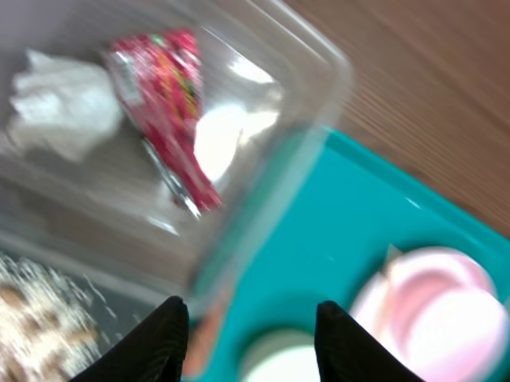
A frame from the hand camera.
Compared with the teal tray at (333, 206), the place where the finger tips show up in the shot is lower.
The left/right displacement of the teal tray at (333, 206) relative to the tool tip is 77 mm right.
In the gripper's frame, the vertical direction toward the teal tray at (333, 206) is down.
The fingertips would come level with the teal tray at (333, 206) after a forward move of 224 mm.
